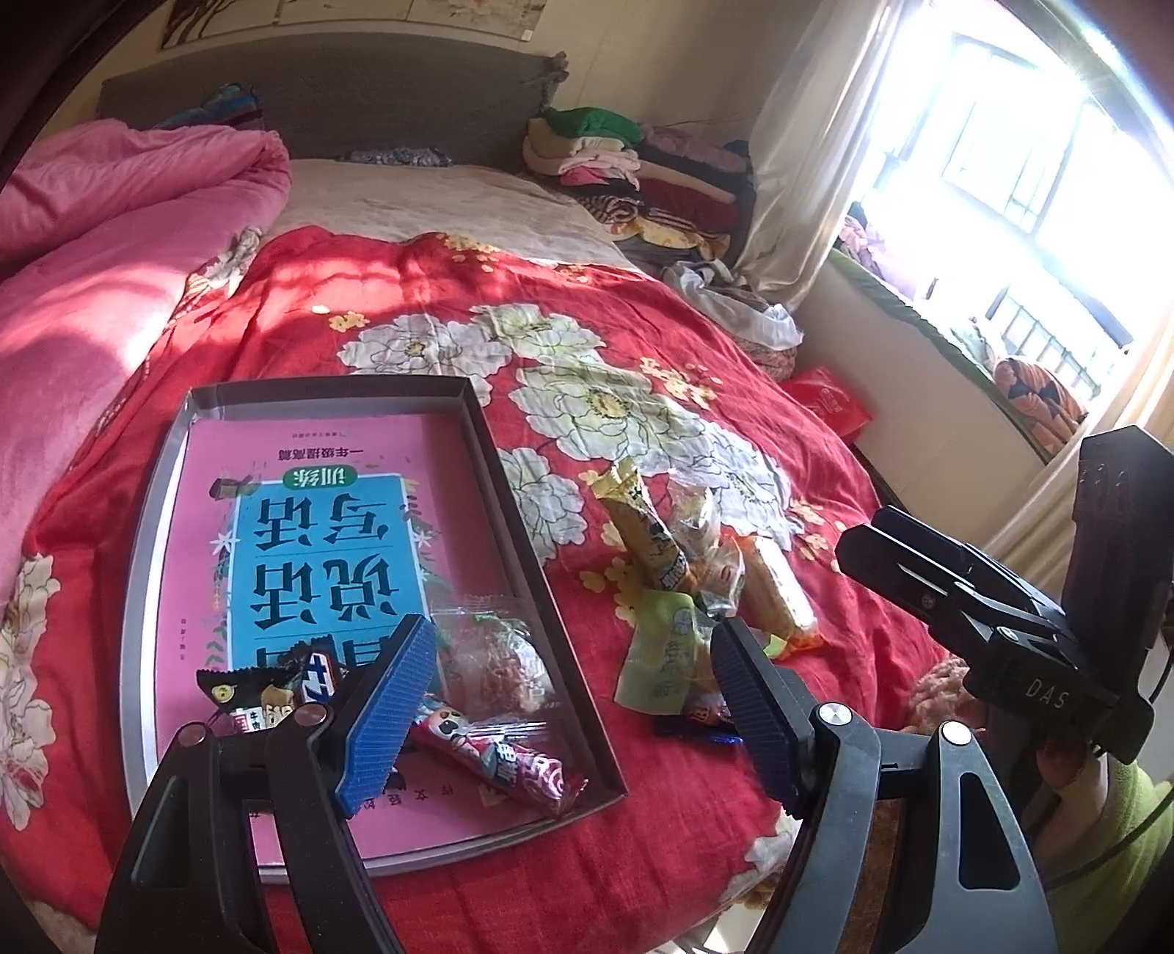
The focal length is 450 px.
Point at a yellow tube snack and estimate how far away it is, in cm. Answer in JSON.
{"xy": [621, 492], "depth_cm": 26.7}
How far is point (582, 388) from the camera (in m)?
0.42
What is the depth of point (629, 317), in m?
0.61
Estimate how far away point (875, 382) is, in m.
1.41
